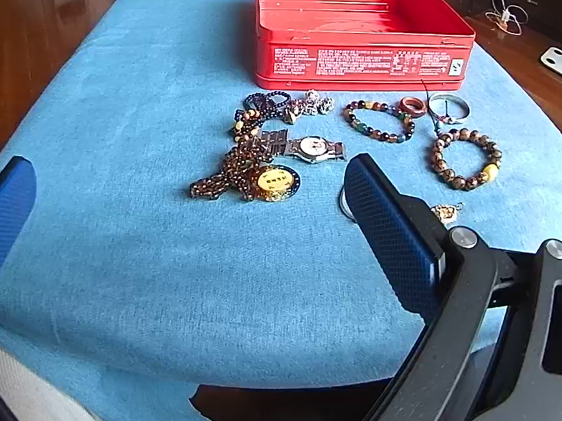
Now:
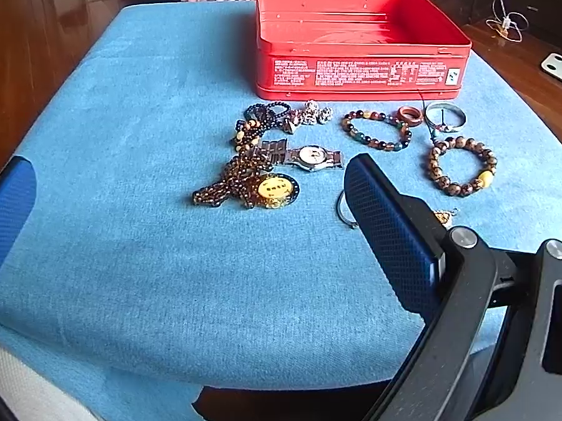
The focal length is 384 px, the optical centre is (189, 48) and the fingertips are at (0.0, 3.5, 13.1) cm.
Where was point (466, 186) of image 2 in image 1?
[470, 180]
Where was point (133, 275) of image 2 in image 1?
[129, 272]
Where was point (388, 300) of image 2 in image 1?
[391, 299]
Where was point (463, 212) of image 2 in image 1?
[468, 207]
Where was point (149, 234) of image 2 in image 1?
[145, 228]
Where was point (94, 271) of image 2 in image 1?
[89, 267]
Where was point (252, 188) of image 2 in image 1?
[251, 180]
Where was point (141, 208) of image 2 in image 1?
[137, 201]
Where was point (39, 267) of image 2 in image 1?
[32, 262]
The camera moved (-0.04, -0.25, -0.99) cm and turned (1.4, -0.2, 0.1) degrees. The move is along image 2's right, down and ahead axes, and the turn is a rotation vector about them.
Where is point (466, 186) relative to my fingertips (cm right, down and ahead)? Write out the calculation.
Match in image 1: (470, 180)
Lens distortion: too large to triangulate
Estimated depth ≈ 24.1 cm
Right of the camera ≈ 22.8 cm
Down from the camera ≈ 11.5 cm
From the fingertips = (right, down, depth) − fingertips = (22.8, 11.5, 24.1) − (0.0, 3.5, 13.1) = (22.8, 8.0, 11.0) cm
Would closing now pinch that exact spot? no
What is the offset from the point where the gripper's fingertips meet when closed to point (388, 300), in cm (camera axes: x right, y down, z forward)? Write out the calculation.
Match in image 1: (391, 299)
Lens distortion: too large to triangulate
Estimated depth ≈ 17.9 cm
Right of the camera ≈ 12.5 cm
Down from the camera ≈ 16.0 cm
From the fingertips = (right, down, depth) − fingertips = (12.5, 16.0, 17.9) − (0.0, 3.5, 13.1) = (12.5, 12.5, 4.8) cm
Would closing now pinch that exact spot? no
